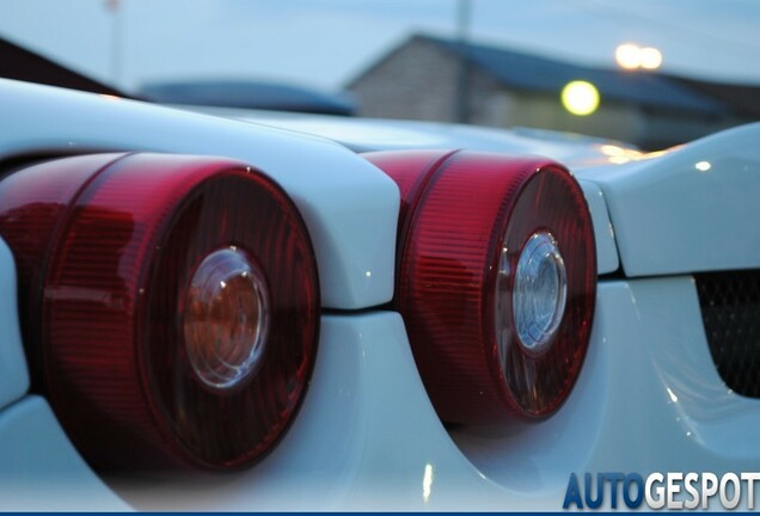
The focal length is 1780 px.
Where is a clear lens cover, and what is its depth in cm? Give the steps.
Pixel: (226, 318)
Edges: (222, 388), (230, 247)
Span in the image = √((230 - 222)² + (388 - 247)²) = 141 px
True span ≈ 7.7 cm
Depth = focal length · true span / span in the image = 1780 · 7.7 / 141 = 97.2 cm
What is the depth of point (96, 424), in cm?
96.4
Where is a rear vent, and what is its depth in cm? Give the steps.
Pixel: (733, 326)
Edges: (724, 272), (746, 395)
Span in the image = √((746 - 724)² + (395 - 272)²) = 125 px
True span ≈ 8.3 cm
Depth = focal length · true span / span in the image = 1780 · 8.3 / 125 = 118.2 cm
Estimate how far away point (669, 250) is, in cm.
113.6
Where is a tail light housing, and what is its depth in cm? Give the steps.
Pixel: (492, 280)
Edges: (471, 153), (516, 416)
Span in the image = √((516 - 471)² + (416 - 153)²) = 267 px
True span ≈ 15.6 cm
Depth = focal length · true span / span in the image = 1780 · 15.6 / 267 = 104.0 cm
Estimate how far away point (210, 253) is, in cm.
96.8
